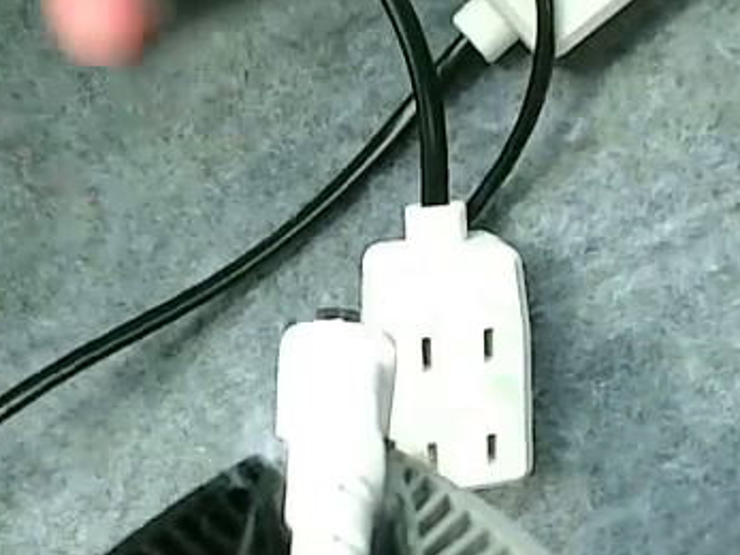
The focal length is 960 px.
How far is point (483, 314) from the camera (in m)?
0.185
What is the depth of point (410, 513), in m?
0.119
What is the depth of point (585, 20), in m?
0.174
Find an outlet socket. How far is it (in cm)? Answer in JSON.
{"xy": [455, 363], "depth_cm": 18.6}
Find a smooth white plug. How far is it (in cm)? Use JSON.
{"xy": [331, 436], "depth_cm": 12.6}
